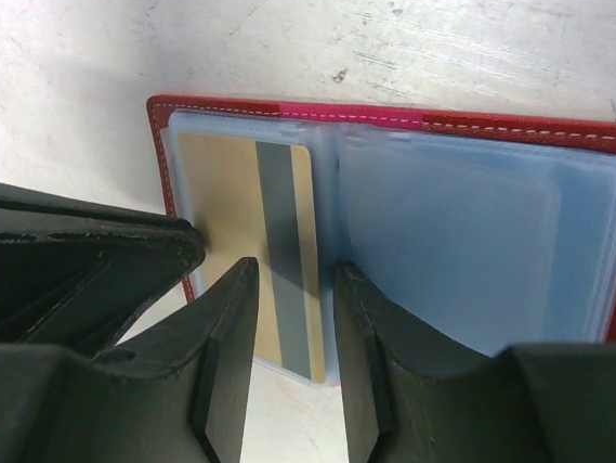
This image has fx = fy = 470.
The left/right gap between the gripper fingers and the tan credit card measures 1.5 centimetres left.
Along the tool axis, the tan credit card sits beyond the tool tip by 2.1 centimetres.
